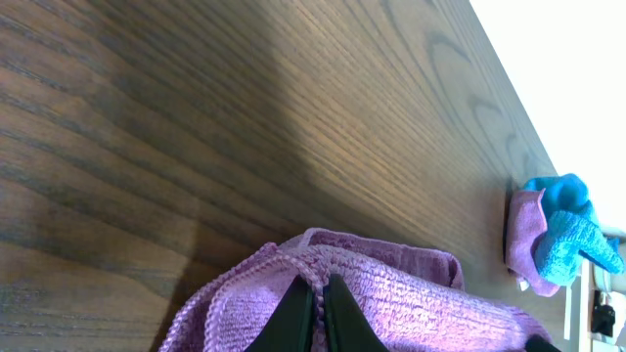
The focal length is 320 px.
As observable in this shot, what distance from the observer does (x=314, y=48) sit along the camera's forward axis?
18.7cm

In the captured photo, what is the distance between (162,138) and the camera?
0.129 metres

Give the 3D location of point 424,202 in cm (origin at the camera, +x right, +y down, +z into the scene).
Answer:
(9.6, 2.3, 27.8)

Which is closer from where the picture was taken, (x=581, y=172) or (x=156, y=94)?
(x=156, y=94)

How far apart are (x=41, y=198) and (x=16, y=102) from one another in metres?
0.031

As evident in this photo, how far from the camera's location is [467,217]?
0.341m

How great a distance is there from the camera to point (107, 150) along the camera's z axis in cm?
11.5

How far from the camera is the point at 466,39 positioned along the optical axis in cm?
34.3

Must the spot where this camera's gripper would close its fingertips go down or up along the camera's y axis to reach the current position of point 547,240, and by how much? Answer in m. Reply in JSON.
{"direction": "down", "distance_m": 0.046}

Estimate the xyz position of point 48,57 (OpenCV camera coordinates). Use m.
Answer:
(-0.088, -0.039, 0.104)

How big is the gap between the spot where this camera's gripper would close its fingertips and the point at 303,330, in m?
0.032

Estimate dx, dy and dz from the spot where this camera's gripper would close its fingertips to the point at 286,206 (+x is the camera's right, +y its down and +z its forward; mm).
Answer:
(-15, -17, 77)

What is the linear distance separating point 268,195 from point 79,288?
8.5 centimetres

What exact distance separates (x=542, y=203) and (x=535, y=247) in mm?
75

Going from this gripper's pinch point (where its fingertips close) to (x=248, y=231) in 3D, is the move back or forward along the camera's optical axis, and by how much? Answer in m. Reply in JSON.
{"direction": "forward", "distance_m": 0.061}

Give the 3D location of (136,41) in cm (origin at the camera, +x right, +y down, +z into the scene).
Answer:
(-7.0, -5.2, 12.2)

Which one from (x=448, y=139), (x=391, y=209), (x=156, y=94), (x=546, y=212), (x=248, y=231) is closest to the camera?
(x=156, y=94)

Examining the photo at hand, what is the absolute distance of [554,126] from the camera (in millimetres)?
558

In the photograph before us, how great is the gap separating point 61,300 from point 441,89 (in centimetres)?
31.0

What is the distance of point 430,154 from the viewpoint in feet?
0.936

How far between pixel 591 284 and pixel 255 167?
129.9 centimetres

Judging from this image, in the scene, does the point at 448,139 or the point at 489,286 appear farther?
the point at 489,286

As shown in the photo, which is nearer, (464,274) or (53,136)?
(53,136)

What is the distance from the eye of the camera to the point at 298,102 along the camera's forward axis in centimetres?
17.9

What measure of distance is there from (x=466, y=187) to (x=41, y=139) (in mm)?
348

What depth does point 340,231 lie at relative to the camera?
20.3 cm

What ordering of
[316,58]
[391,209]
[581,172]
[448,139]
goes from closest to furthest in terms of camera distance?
[316,58], [391,209], [448,139], [581,172]
